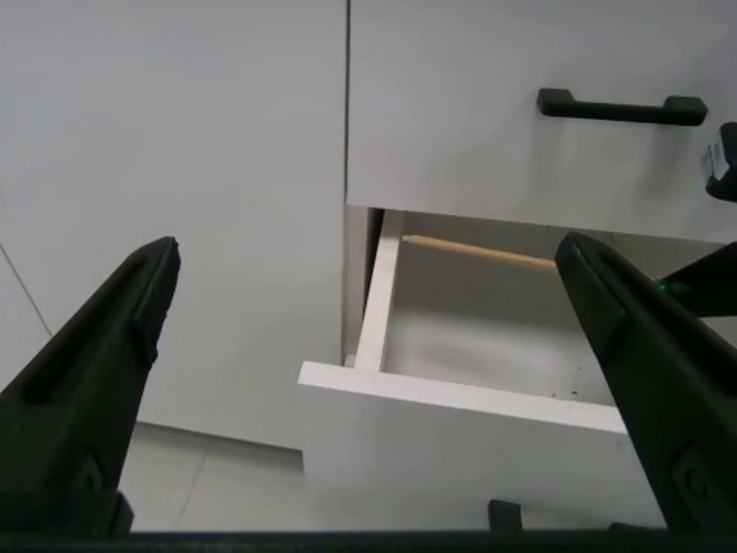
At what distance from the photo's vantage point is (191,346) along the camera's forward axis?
56.3cm

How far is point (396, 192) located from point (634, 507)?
10.86 inches

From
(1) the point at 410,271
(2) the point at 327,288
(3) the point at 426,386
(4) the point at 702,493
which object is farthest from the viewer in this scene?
(1) the point at 410,271

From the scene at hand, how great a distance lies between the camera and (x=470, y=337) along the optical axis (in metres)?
0.55

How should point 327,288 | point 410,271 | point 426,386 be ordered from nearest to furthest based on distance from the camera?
point 426,386, point 327,288, point 410,271

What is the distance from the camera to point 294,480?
72.7cm

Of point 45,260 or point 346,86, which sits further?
point 45,260

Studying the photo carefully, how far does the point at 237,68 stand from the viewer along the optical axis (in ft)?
1.17

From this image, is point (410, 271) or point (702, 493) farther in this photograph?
point (410, 271)

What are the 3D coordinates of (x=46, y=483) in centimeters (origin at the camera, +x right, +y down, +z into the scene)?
(-4.4, 2.8, 6.5)

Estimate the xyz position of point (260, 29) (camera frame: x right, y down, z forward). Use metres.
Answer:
(-0.074, -0.167, 0.337)

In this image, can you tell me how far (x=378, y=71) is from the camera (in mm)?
348

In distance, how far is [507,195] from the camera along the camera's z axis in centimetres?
39.9

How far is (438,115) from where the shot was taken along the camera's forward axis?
1.193 ft

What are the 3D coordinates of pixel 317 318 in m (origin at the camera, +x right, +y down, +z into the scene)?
(-0.053, 0.043, 0.509)

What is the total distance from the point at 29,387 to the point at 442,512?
1.165ft

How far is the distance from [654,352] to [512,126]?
0.30 m

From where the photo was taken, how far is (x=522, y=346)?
540mm

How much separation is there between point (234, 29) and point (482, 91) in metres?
0.17

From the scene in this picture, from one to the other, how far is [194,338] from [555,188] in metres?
0.40

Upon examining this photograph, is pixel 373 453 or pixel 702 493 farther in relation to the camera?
pixel 373 453

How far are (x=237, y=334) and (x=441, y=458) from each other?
0.949ft

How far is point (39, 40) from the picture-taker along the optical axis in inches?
14.12
